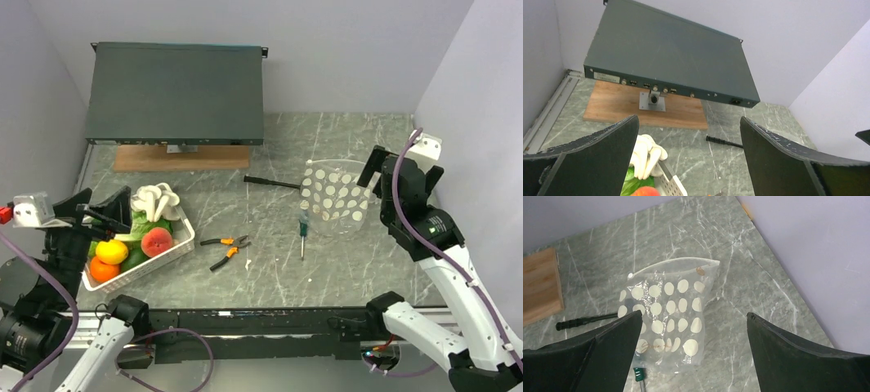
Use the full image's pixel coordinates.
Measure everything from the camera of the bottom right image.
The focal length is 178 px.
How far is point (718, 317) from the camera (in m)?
0.446
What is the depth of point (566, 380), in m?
0.067
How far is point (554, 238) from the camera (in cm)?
56.3
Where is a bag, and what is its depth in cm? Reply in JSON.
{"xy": [666, 314], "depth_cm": 40.6}
